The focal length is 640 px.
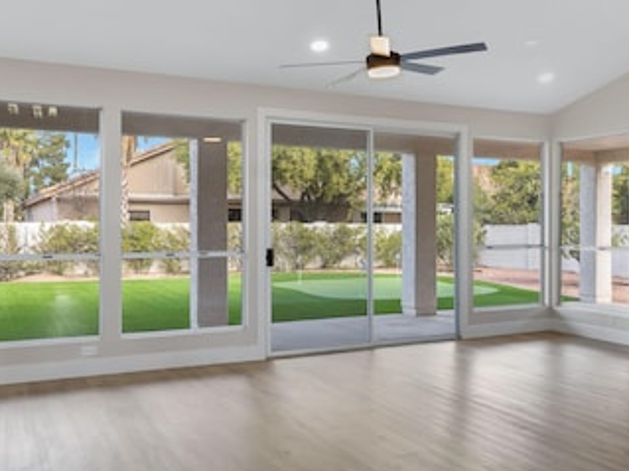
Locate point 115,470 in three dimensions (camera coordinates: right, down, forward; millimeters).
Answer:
(-1098, 1310, 3657)

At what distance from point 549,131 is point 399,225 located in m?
2.43

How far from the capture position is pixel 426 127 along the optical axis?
7526mm

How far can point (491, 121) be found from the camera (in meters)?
7.82

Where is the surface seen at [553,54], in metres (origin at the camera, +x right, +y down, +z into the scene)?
(2.46, -1.86, 6.36)

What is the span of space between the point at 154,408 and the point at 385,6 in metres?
3.68

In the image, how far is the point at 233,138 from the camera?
678 cm

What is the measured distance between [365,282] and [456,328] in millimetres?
1331

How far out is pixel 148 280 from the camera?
21.0ft

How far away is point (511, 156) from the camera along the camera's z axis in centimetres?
806

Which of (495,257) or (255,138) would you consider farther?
(495,257)

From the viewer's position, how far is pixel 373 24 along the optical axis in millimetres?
5547

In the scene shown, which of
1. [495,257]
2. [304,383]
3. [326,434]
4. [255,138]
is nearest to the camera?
[326,434]

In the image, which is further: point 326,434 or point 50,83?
point 50,83

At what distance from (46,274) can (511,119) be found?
18.4ft

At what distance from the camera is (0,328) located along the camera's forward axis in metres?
5.94

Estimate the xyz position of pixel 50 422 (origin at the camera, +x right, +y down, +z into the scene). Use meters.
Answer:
(-1.83, 1.31, 4.63)

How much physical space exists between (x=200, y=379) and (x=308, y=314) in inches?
75.5

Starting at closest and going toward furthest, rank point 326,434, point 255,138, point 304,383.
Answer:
point 326,434, point 304,383, point 255,138

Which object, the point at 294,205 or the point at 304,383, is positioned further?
the point at 294,205

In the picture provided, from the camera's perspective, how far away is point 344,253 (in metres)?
7.29

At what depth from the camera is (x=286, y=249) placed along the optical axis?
22.7 feet

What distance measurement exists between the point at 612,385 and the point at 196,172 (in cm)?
446
